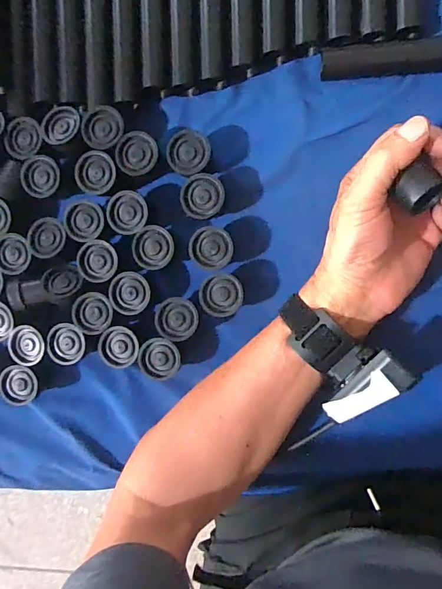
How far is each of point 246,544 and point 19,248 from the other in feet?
1.23

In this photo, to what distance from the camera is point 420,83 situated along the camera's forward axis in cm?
32.5

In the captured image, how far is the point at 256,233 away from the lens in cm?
35.0

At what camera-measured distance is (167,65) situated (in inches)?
13.43

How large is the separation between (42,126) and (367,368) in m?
0.33

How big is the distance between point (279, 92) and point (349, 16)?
0.240 ft

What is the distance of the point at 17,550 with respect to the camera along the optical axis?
1.19 m

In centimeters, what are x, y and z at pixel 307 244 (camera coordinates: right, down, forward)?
(7.4, -4.3, 34.6)

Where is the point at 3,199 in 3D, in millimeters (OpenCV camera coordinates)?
(-190, -83, 356)

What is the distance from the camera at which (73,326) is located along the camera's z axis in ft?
1.14

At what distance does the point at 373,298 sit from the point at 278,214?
4.39 inches

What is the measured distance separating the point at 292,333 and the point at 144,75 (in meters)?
0.25

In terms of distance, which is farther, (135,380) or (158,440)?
(135,380)

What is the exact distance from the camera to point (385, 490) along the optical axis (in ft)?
1.26

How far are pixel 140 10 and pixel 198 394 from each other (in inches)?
12.70

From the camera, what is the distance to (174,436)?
306 mm

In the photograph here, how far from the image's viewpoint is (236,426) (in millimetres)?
296

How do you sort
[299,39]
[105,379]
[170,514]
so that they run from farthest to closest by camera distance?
[105,379] > [299,39] > [170,514]

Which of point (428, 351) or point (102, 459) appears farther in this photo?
point (102, 459)

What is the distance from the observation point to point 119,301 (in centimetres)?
34.0

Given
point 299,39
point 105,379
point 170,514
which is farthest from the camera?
point 105,379

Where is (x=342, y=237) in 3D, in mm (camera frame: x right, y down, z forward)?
(81, -38, 272)
